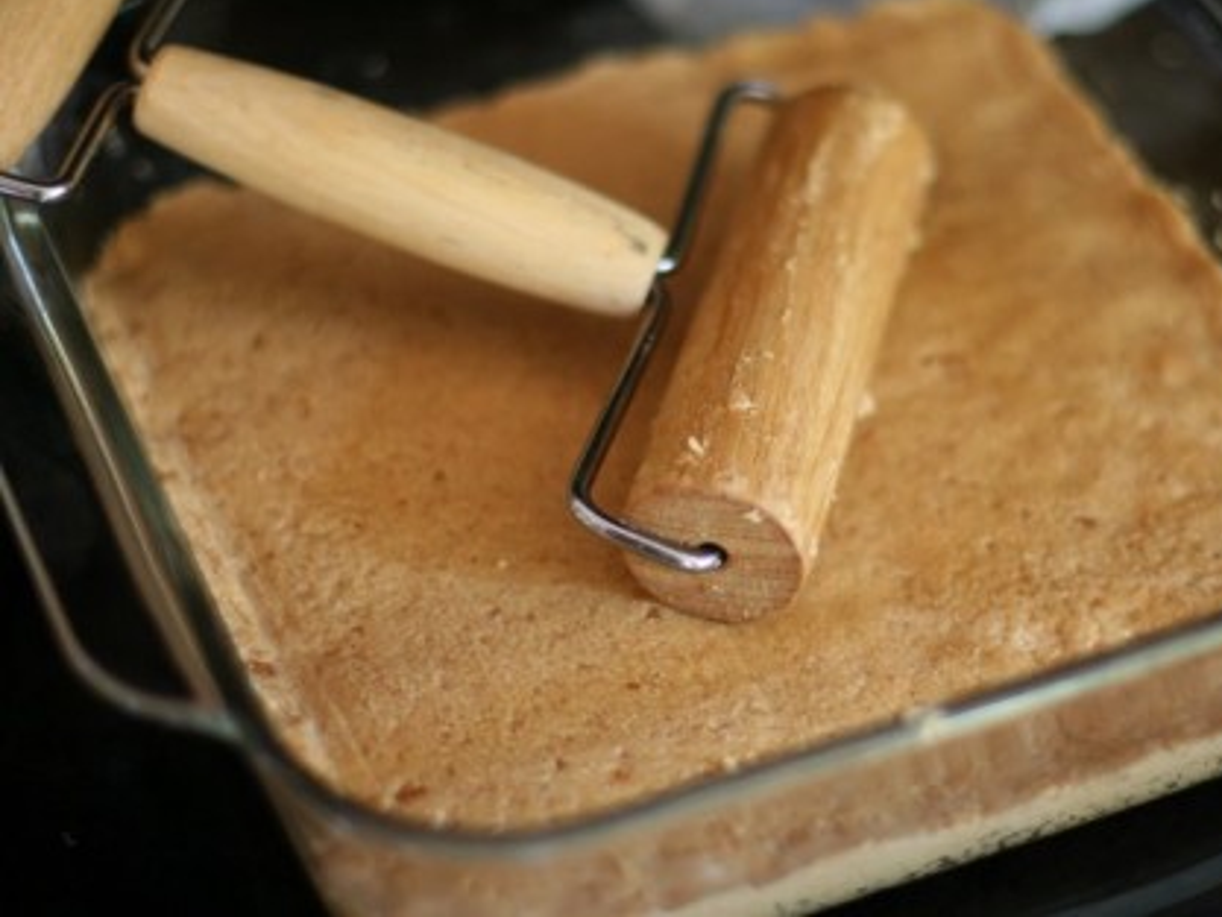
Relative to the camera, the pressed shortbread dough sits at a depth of 567mm.
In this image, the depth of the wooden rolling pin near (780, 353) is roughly 549mm.
